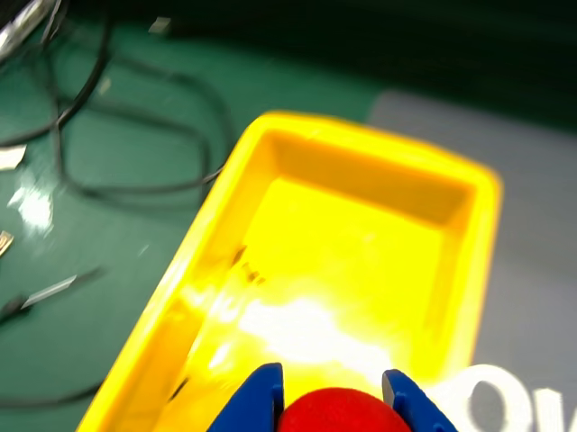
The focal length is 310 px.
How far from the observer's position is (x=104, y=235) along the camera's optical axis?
0.850ft

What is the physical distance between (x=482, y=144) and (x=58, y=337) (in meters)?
0.341

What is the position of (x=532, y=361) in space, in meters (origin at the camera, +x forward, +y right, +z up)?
(0.175, 0.139, -0.080)

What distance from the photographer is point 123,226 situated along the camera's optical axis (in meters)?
0.261

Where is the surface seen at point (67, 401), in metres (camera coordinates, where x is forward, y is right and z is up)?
(0.204, -0.144, -0.120)

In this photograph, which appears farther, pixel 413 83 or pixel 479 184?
pixel 413 83

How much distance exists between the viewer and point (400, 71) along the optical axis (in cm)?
26.4

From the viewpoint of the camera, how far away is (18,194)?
0.288 m

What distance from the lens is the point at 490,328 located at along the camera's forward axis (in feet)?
0.607

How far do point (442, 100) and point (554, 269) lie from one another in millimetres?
144

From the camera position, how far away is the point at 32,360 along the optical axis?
0.722 feet

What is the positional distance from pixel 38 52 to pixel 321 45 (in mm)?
315

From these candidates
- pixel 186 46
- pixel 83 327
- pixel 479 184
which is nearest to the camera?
pixel 479 184

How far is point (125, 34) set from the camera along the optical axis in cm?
33.9

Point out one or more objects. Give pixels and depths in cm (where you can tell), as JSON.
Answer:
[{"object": "grey mat", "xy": [533, 225], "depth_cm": 20.7}, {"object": "small matte red ball", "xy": [338, 412]}, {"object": "green table", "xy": [81, 333], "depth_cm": 22.4}, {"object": "bright yellow rectangular plastic bin", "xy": [270, 135]}]

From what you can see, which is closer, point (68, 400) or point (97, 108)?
point (68, 400)

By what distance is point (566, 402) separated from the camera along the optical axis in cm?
16.2

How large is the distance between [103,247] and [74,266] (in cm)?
2.5
